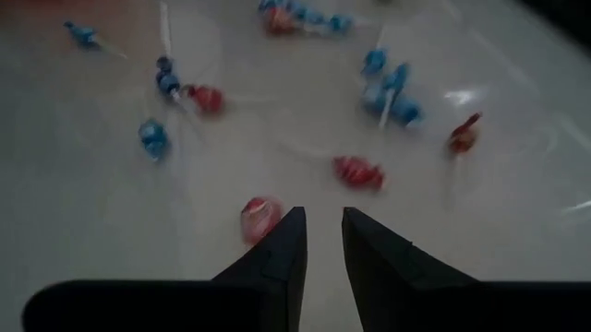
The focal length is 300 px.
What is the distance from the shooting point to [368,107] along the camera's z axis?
0.273 metres

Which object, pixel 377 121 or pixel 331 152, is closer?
pixel 331 152

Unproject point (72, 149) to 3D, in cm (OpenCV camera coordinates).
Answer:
(-18.4, -1.5, 24.2)

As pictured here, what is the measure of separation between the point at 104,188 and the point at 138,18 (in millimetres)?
231

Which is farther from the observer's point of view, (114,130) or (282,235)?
(114,130)

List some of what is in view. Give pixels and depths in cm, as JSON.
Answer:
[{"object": "pink-wrapped lollipop", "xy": [260, 219], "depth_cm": 19.0}]

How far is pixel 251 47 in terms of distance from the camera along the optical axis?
0.324m

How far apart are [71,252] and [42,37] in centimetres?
26.9

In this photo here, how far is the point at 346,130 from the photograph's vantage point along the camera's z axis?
0.858ft

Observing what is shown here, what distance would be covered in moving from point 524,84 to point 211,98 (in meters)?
0.311

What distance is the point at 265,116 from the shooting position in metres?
0.268

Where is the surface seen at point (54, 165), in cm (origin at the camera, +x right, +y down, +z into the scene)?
(-19.2, -0.2, 23.4)

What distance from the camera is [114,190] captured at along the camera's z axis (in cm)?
22.3

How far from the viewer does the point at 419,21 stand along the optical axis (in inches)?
14.27

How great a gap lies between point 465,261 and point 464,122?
0.432ft

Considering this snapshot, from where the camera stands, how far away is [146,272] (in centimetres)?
19.1

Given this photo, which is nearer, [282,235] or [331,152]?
[282,235]

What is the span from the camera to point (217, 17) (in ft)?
1.163
